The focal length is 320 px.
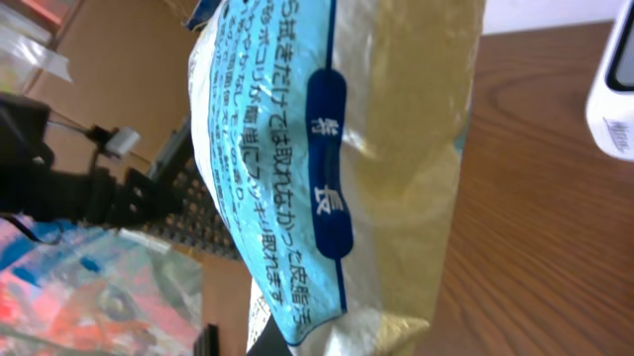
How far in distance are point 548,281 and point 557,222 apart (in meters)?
0.054

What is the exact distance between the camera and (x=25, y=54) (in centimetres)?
76.3

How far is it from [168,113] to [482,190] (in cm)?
82.8

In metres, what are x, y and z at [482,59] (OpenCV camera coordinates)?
(0.250, -0.173, 0.472)

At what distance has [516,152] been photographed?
0.346 m

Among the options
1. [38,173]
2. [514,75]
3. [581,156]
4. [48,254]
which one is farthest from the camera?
[48,254]

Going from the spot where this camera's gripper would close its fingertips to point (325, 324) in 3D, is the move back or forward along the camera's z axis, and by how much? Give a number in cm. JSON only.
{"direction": "back", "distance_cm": 3.1}

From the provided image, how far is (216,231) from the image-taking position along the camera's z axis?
62.1 cm

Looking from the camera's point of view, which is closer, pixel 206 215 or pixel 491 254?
pixel 491 254

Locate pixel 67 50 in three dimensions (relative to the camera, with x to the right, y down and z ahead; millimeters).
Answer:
(-610, -312, 788)

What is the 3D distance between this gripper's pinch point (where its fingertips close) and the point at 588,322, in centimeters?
25.0

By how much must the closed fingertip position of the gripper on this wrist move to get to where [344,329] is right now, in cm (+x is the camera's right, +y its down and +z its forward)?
(0.6, -0.5, -3.3)

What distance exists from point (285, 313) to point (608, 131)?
0.308 meters

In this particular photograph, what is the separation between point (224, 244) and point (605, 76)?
0.601 meters

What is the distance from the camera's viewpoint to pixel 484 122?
1.326 ft

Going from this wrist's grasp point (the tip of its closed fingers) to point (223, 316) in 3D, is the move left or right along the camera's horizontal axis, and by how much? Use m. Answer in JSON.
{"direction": "left", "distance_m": 0.197}

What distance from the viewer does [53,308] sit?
93.3 cm

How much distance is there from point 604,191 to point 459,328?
0.561ft

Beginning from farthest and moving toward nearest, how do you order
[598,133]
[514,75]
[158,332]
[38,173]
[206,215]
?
[158,332]
[206,215]
[514,75]
[38,173]
[598,133]

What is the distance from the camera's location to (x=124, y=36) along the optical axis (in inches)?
32.22

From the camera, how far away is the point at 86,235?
0.908m

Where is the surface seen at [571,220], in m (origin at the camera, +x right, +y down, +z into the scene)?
(0.220, 0.037, 0.273)

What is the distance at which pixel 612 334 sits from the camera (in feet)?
0.715

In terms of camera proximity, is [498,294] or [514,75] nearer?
[498,294]

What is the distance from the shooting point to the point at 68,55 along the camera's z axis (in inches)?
31.14

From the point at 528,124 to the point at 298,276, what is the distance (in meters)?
0.382
